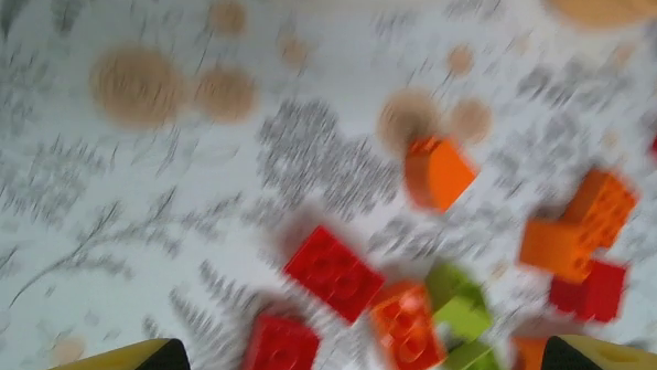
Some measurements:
To drag a selection box from the center of the red lego located at 333,271 to the center of the orange lego located at 406,331 in top-origin pixel coordinates, would the y displacement be negative or positive?
A) positive
B) negative
Answer: A
If the lime lego located at 459,304 and the red lego located at 333,271 were swept leftward together in the camera's view, which of the red lego located at 333,271 or the lime lego located at 459,304 would be at the back, liable to be bumped from behind?
A) the lime lego
B) the red lego
Answer: A
To set a sponge in the opposite half of the image from the lime lego located at 459,304, should the robot put it in the left or right half?
A) left
B) right
Answer: A
